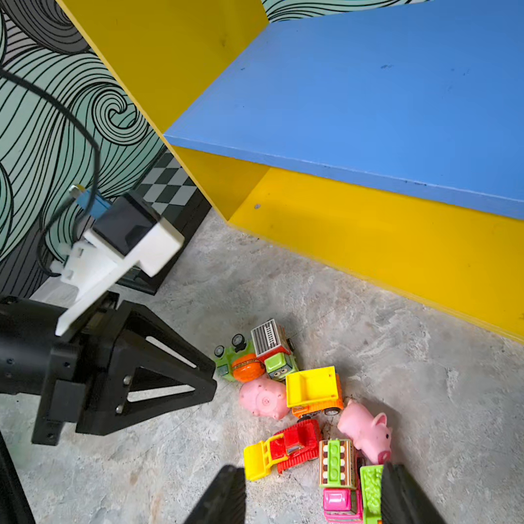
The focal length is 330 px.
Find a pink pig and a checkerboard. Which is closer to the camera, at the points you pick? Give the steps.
Pink pig: pixel (364, 427), depth: about 24.2 cm
Checkerboard: pixel (168, 187), depth: about 51.0 cm
Compare the depths: 24.2 < 51.0
Closer: pink pig
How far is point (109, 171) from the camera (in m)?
0.643
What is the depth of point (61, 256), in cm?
61.3
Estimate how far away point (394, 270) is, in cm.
32.0
